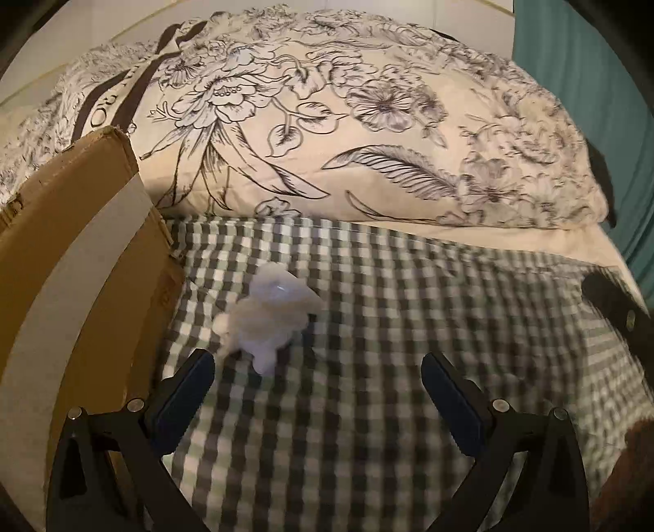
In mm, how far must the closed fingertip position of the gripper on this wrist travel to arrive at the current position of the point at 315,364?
38

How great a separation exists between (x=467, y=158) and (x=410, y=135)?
0.227 feet

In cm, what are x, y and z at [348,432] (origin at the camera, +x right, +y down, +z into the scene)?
(1.8, 9.1, 13.2)

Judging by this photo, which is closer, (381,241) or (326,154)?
(326,154)

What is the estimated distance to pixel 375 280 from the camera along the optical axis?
20.5 centimetres

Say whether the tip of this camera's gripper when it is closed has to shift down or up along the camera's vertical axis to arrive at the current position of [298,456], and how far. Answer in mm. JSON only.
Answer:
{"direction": "down", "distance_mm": 68}

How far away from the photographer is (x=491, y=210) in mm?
225

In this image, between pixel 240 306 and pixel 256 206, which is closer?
pixel 240 306

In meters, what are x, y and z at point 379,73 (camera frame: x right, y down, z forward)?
(0.065, -0.219, 0.194)

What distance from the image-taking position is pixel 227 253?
218mm

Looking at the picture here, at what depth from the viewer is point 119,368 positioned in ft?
0.334

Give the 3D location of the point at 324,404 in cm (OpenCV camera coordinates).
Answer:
(0.4, 7.7, 14.3)

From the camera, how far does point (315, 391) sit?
5.88 inches

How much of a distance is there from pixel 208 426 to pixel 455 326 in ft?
0.622

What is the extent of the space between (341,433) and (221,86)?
0.333m

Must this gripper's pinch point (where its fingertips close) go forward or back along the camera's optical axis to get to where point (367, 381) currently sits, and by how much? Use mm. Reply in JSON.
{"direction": "forward", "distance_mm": 22}

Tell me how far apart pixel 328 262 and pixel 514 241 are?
0.225 m

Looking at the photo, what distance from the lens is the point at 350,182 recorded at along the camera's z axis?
212 mm

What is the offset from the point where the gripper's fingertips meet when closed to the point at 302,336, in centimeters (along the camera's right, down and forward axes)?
(-1.1, 0.5, 4.4)

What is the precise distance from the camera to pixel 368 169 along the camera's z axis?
206mm

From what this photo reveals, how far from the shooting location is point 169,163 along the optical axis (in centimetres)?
19.9

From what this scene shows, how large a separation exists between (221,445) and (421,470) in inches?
4.83

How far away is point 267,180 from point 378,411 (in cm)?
20.1

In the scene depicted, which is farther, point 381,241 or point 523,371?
point 381,241

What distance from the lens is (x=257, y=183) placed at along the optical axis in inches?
8.25
